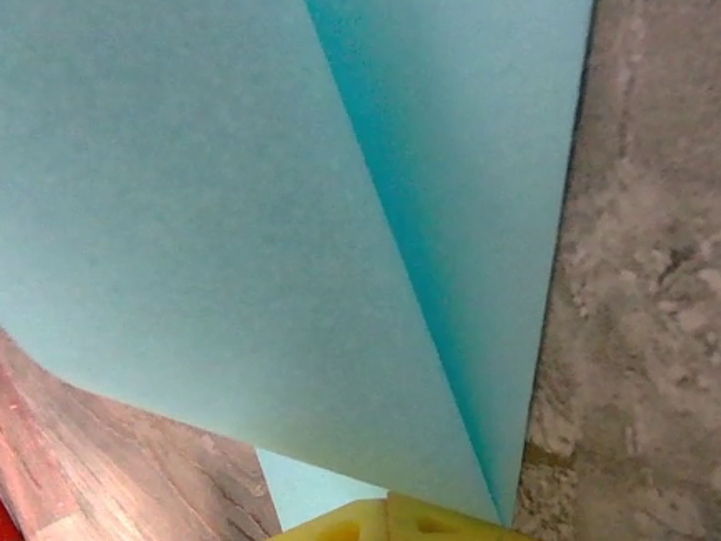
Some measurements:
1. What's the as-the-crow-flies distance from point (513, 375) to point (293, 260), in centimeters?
2.6 centimeters.
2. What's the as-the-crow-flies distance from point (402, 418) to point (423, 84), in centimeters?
3.6 centimeters.
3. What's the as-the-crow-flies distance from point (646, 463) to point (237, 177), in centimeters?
4.7 centimeters.
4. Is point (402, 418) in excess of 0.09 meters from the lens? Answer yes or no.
No.
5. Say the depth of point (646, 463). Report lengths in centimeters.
5.9 centimeters.
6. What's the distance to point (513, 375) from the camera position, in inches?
2.6 inches.
